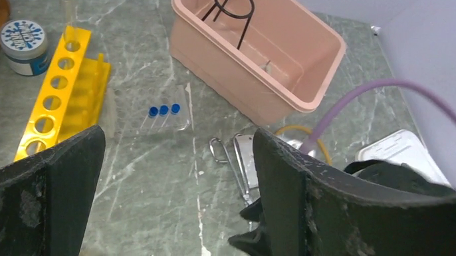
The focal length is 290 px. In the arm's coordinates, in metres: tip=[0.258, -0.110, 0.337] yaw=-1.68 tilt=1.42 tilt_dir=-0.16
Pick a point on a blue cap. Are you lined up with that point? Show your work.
Blue cap: pixel (164, 109)
Spot straight below the gripper: (112, 216)
Offset right in the picture: about 0.047 m
Offset up in the picture: about 0.143 m
Picture right, in the arm's axes = (cos(yaw), sin(yaw)) = (cos(-1.68), sin(-1.68)) = (-0.109, -0.994)
Picture up, in the arm's axes = (-sin(yaw), cos(yaw)) = (0.994, -0.109)
Move = offset right * picture right + offset up * picture up = 0.047 * (-0.109, -0.994) + 0.143 * (0.994, -0.109) = (0.137, -0.062) m
Target = tip + move = (0.258, -0.110) + (0.137, -0.062) = (0.395, -0.172) m
Length of the move = sqrt(0.137^2 + (-0.062)^2) = 0.150 m
Lined up (within 0.02 m)? 0.150 >= 0.02, so no
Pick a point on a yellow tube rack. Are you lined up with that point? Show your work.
Yellow tube rack: pixel (76, 112)
Spot straight below the gripper: (112, 216)
Offset right in the picture: about -0.081 m
Offset up in the picture: about 0.147 m
Picture right, in the arm's axes = (cos(yaw), sin(yaw)) = (cos(-1.68), sin(-1.68)) = (-0.109, -0.994)
Picture up, in the arm's axes = (-sin(yaw), cos(yaw)) = (0.994, -0.109)
Move = offset right * picture right + offset up * picture up = -0.081 * (-0.109, -0.994) + 0.147 * (0.994, -0.109) = (0.155, 0.064) m
Target = tip + move = (0.258, -0.110) + (0.155, 0.064) = (0.413, -0.046) m
Length of the move = sqrt(0.155^2 + 0.064^2) = 0.168 m
Lined up (within 0.02 m)? 0.168 >= 0.02, so no
